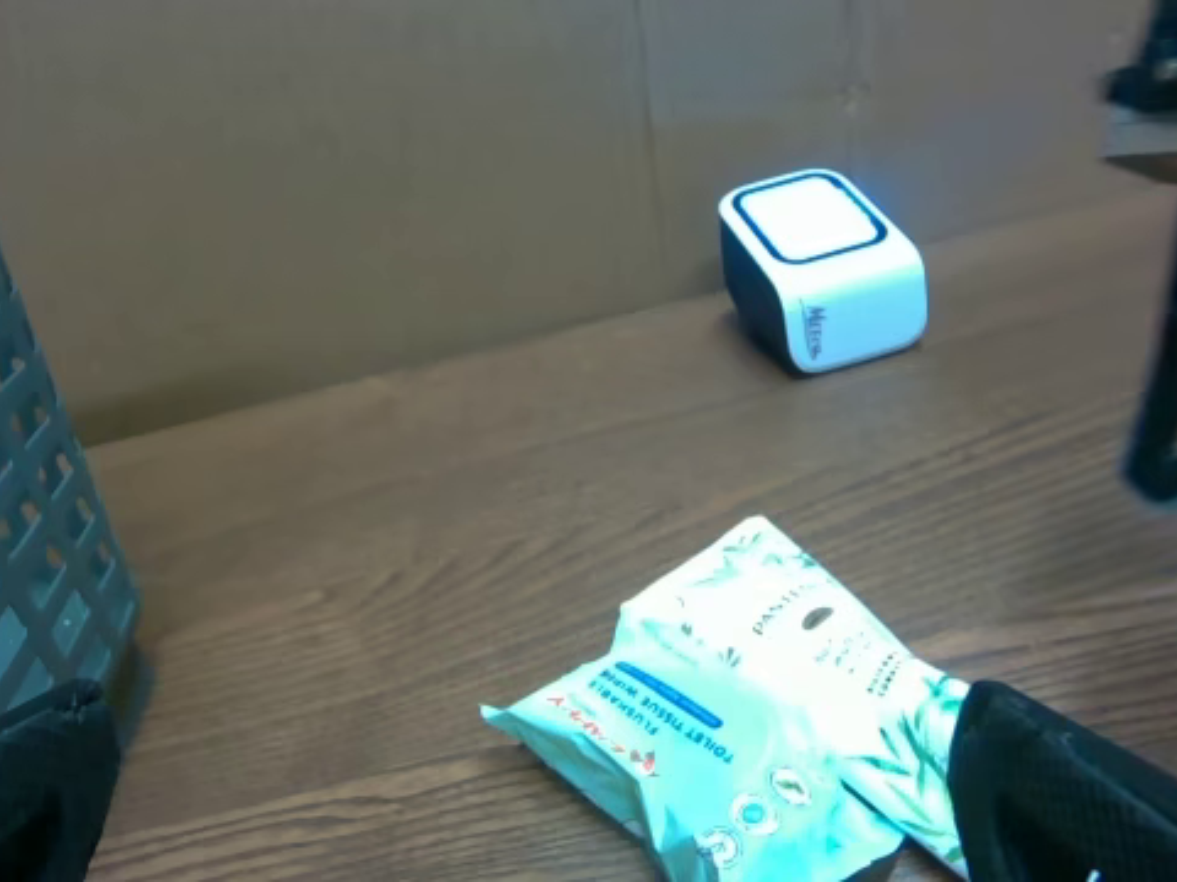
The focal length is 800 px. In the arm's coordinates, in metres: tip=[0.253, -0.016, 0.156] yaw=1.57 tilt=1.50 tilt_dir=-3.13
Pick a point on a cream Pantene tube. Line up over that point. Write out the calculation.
Cream Pantene tube: pixel (749, 608)
Going straight down, the gripper lands: below the image
Gap right in the image ≈ 0.059 m
Gap up in the image ≈ 0.155 m
Image right, in the arm's axes = (cos(yaw), sin(yaw)) = (cos(1.57), sin(1.57)) = (0.001, 1.000)
Image up, in the arm's axes = (-sin(yaw), cos(yaw)) = (-1.000, 0.001)
Move = gap right × image right + gap up × image up = 0.059 × (0.001, 1.000) + 0.155 × (-1.000, 0.001) = (-0.155, 0.059) m
Goal = tip + move = (0.253, -0.016) + (-0.155, 0.059) = (0.098, 0.043) m
Distance to move = √((-0.155)² + 0.059²) = 0.166 m
Lined up before moving (within 0.02 m)? 0.166 ≥ 0.02, so no
